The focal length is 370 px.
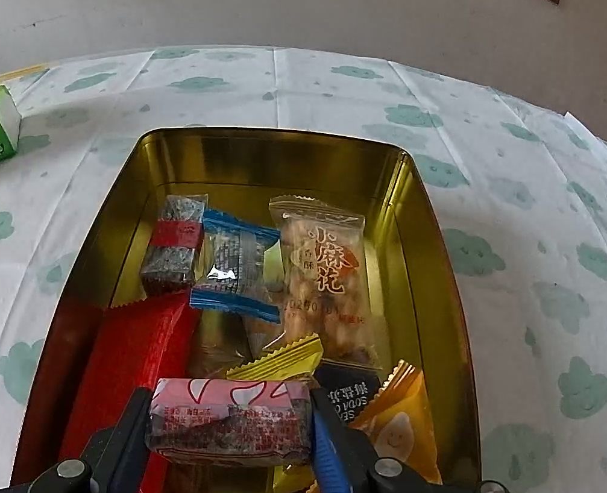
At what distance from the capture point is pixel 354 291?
17.3 centimetres

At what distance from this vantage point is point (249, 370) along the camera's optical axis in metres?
0.142

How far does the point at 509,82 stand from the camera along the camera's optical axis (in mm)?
1083

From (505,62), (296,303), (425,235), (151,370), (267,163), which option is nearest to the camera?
(151,370)

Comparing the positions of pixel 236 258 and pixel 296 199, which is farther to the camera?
pixel 296 199

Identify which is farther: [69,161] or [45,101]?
[45,101]

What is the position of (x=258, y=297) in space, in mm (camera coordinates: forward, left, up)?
(166, 20, -23)

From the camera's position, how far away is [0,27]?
0.830 meters

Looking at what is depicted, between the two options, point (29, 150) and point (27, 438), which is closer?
point (27, 438)

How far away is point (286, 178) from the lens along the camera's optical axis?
10.15 inches

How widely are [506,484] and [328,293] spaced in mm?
146

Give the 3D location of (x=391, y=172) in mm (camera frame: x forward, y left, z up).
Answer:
(245, -61, 51)

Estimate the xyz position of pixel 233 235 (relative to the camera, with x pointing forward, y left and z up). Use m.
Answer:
(0.182, 0.034, 0.005)

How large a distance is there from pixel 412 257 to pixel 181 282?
13.8 centimetres

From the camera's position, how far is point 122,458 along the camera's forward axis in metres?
0.068

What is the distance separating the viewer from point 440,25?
0.972 m

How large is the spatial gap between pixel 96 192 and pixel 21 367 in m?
0.146

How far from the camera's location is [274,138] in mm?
233

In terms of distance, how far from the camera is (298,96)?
375mm

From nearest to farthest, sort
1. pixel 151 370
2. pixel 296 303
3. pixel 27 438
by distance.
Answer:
1. pixel 27 438
2. pixel 151 370
3. pixel 296 303

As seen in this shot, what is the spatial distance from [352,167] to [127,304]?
16.7 cm

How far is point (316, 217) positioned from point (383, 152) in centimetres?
7.4

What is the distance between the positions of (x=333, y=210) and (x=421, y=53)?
3.617ft
